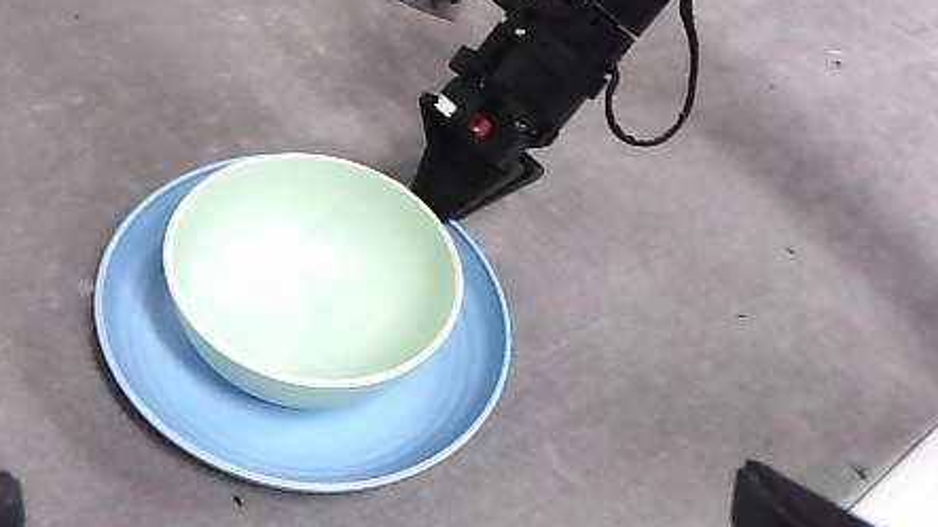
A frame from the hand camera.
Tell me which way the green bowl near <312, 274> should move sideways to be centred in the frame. Right
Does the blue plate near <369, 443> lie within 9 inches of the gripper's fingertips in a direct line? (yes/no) No
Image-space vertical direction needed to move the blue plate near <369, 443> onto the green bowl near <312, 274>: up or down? Up
